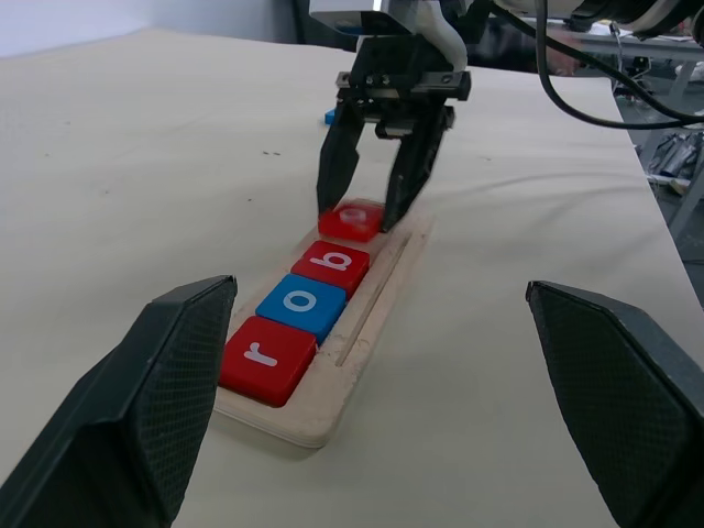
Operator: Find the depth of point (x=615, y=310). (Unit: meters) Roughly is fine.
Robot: ~0.07m
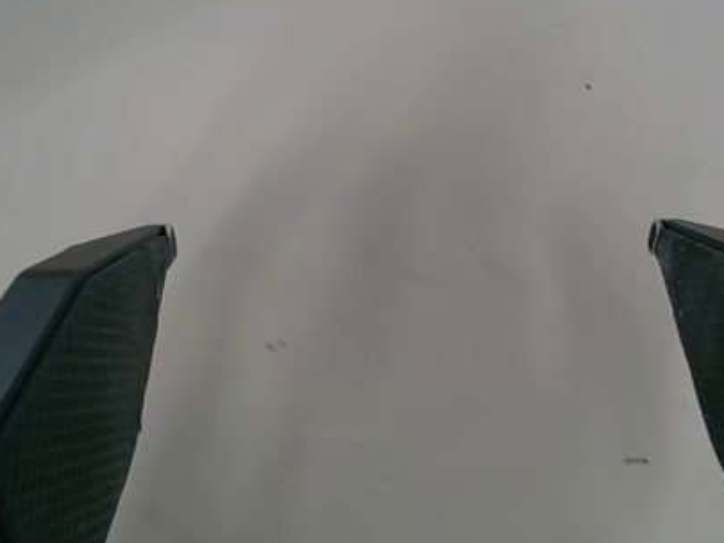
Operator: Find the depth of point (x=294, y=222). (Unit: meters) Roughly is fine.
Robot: ~0.17m
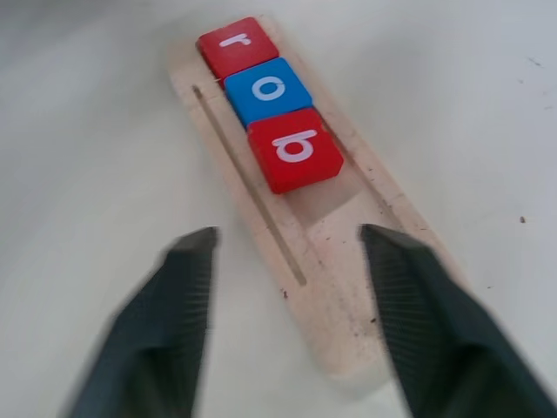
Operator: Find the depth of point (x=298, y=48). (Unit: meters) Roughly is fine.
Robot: ~0.18m
